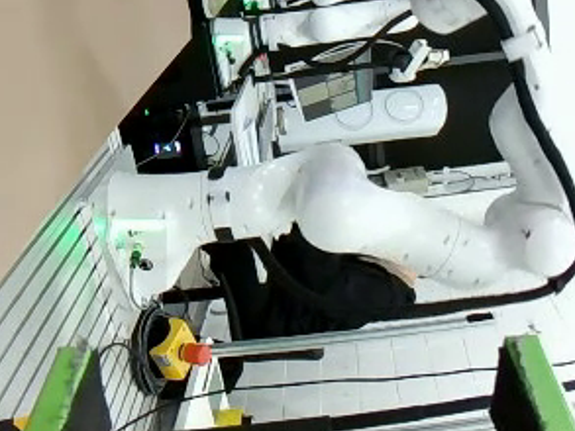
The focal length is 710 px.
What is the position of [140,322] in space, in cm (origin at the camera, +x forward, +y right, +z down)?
(109.9, -23.2, 17.0)

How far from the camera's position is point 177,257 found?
106.9cm

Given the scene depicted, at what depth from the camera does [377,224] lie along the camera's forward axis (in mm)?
977

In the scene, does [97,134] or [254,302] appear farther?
[254,302]

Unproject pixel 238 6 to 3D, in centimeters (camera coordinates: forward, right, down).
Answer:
(248.0, -18.0, -75.0)

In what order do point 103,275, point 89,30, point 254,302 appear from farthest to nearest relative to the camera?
1. point 254,302
2. point 103,275
3. point 89,30

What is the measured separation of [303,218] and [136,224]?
0.796 feet

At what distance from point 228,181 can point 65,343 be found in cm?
34.5

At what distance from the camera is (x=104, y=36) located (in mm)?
702

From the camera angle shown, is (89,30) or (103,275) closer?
(89,30)

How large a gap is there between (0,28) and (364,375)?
11.771 feet

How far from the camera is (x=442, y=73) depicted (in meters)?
5.085

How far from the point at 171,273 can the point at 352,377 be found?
280.9cm

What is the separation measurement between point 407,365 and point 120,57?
3361mm

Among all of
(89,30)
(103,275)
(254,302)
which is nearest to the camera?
(89,30)

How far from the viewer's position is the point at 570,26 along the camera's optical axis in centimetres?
461.6

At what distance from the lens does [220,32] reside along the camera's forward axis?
206.4 centimetres

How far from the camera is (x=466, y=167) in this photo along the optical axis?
542.3 centimetres

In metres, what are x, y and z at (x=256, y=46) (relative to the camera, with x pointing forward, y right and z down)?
(2.154, -0.099, -0.524)

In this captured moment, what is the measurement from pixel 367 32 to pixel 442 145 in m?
3.333

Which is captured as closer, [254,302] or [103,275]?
[103,275]

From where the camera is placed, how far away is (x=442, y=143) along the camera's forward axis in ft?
17.564

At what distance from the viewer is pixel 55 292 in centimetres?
86.0
